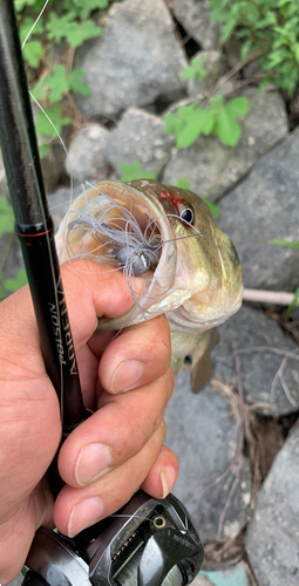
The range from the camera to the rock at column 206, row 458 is 68.1 cm.
